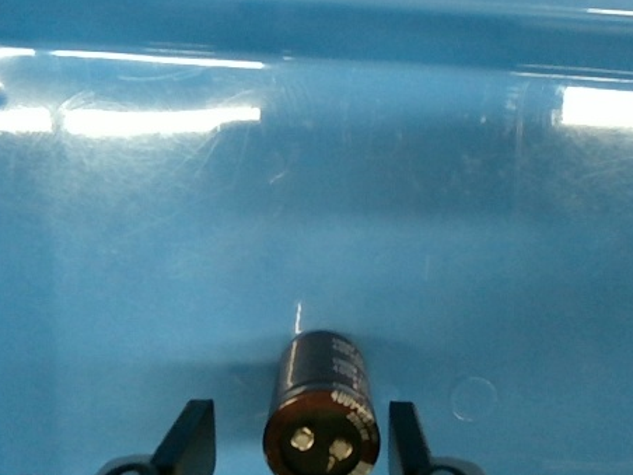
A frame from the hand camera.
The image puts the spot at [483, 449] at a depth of 189 millimeters.
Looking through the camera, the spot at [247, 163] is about 172 millimeters away.
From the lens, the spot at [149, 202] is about 175 millimeters away.
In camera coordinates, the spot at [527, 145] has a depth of 170 millimeters.
